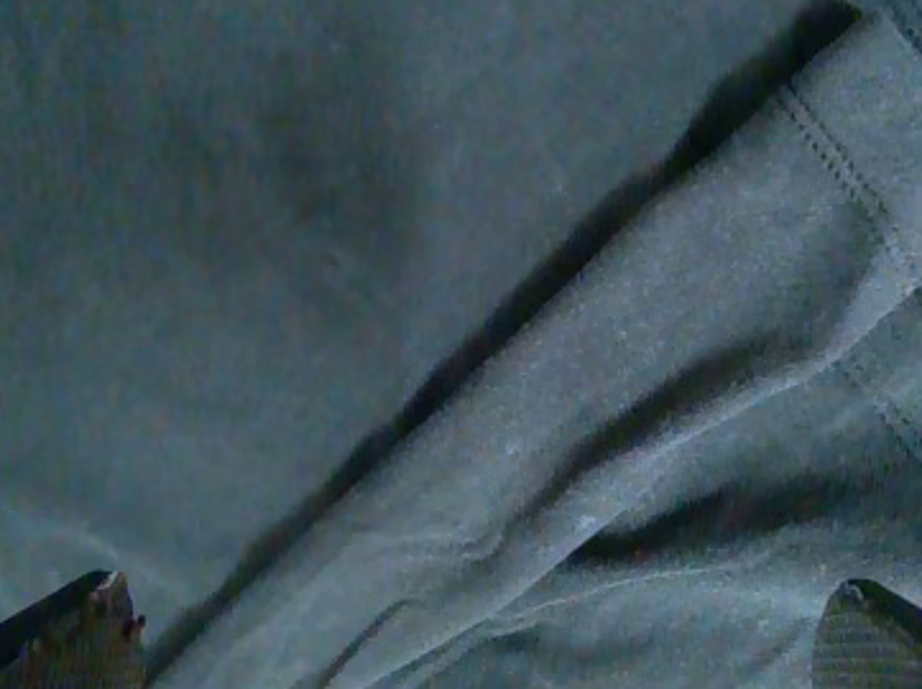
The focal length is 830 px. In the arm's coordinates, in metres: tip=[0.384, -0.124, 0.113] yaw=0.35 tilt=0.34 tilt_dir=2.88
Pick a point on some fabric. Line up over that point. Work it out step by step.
Fabric: pixel (494, 261)
Spot straight below the gripper: (612, 348)
Error right in the picture ≈ -0.031 m
Error up in the picture ≈ 0.019 m
Picture right, in the arm's axes = (cos(yaw), sin(yaw)) = (cos(0.35), sin(0.35)) = (0.939, 0.343)
Picture up, in the arm's axes = (-sin(yaw), cos(yaw)) = (-0.343, 0.939)
Move = error right · picture right + error up · picture up = -0.031 · (0.939, 0.343) + 0.019 · (-0.343, 0.939) = (-0.036, 0.007) m
New position = tip + move = (0.384, -0.124) + (-0.036, 0.007) = (0.348, -0.117) m
Length of the move = √((-0.036)² + 0.007²) = 0.037 m
Already lined up (within 0.02 m)? 0.037 ≥ 0.02, so no
